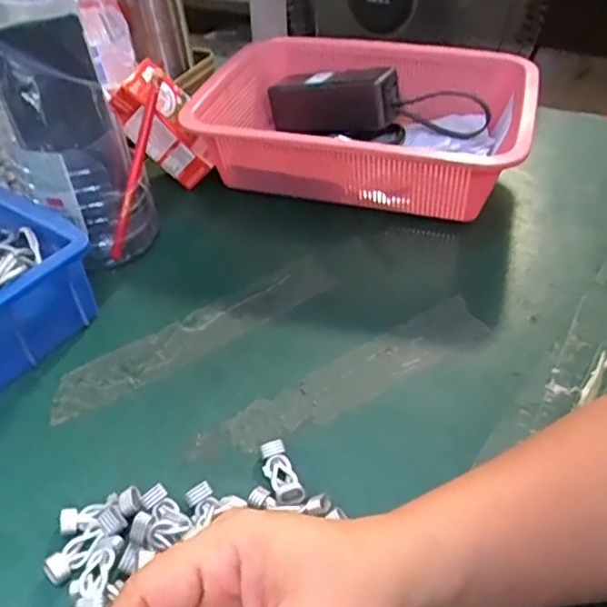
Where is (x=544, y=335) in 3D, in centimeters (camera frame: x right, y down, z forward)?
(17.1, 2.3, 42.6)

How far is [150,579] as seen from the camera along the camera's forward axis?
0.21m

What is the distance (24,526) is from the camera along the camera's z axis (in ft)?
1.13

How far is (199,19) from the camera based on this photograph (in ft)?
6.04

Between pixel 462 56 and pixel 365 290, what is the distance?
11.30 inches

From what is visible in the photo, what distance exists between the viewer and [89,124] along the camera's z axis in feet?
1.55

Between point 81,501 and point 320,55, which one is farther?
point 320,55

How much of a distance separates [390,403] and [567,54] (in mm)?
1679

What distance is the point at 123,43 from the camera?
0.59m

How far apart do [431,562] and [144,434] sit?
21.6 centimetres

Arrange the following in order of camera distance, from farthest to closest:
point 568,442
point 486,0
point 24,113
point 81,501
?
point 486,0
point 24,113
point 81,501
point 568,442

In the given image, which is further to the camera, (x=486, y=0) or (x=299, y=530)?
(x=486, y=0)

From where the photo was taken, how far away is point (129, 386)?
41.1cm

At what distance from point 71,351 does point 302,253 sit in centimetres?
20.0

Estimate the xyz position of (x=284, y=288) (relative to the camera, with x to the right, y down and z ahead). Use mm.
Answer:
(-15, -12, 476)

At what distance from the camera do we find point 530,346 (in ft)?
1.38

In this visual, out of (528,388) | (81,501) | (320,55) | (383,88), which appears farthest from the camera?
(320,55)

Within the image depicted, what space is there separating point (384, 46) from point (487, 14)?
238mm

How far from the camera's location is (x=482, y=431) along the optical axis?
1.237 ft

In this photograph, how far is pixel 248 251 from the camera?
0.53 meters

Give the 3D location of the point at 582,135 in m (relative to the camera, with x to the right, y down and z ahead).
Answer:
(0.291, -0.175, 0.628)

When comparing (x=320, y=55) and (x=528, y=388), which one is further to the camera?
(x=320, y=55)
